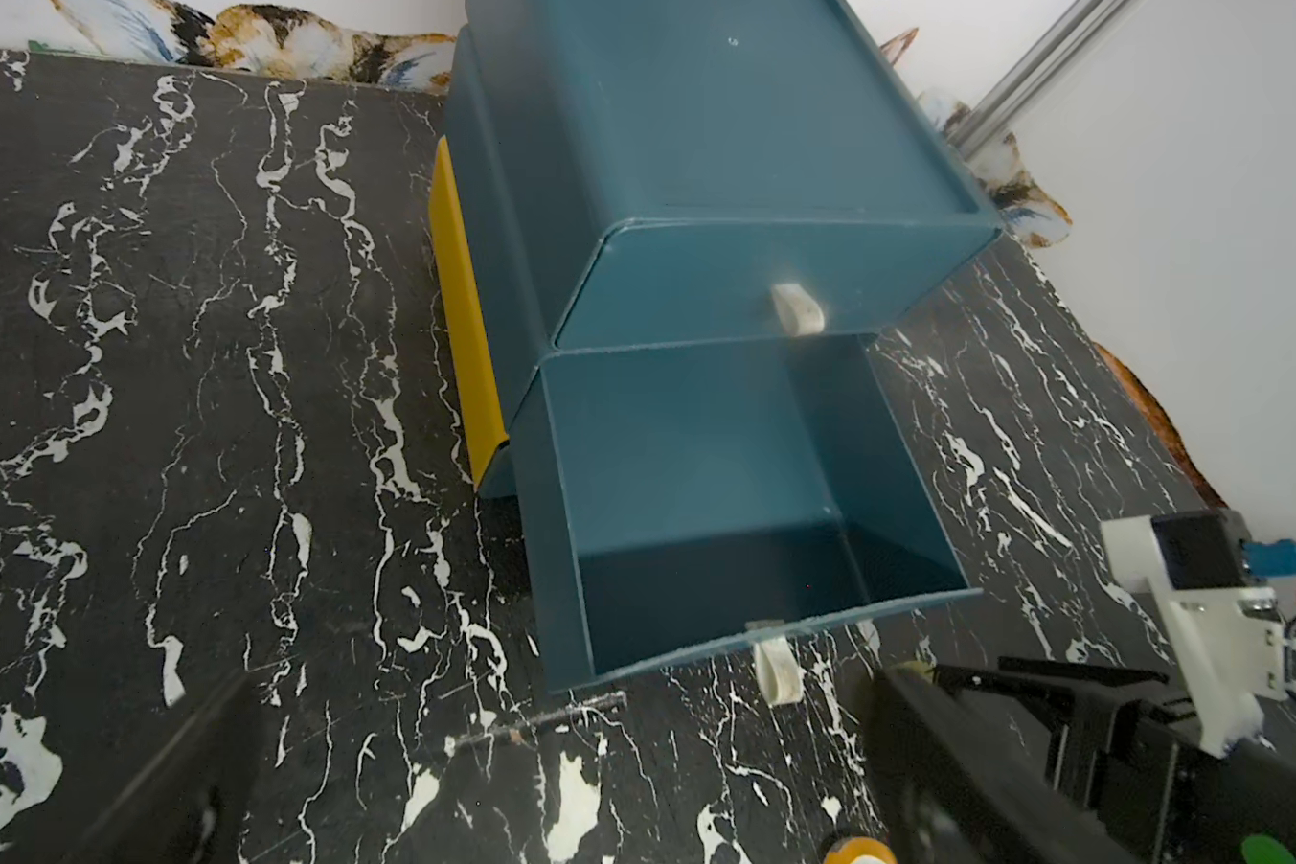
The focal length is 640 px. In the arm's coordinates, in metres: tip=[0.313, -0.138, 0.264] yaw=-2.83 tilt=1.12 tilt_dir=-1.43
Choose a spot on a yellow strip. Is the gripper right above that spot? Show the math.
Yellow strip: at (482, 419)
Going straight down, the gripper lands at: (388, 790)
Error right in the picture ≈ 0.020 m
Error up in the picture ≈ 0.157 m
Picture right, in the arm's axes = (cos(yaw), sin(yaw)) = (cos(-2.83), sin(-2.83)) = (-0.952, -0.307)
Picture up, in the arm's axes = (-sin(yaw), cos(yaw)) = (0.307, -0.952)
Move = error right · picture right + error up · picture up = 0.020 · (-0.952, -0.307) + 0.157 · (0.307, -0.952) = (0.029, -0.156) m
Target = tip + move = (0.313, -0.138) + (0.029, -0.156) = (0.342, -0.294) m
Distance to move = √(0.029² + (-0.156)²) = 0.159 m
Lined up (within 0.02 m)? 0.159 ≥ 0.02, so no
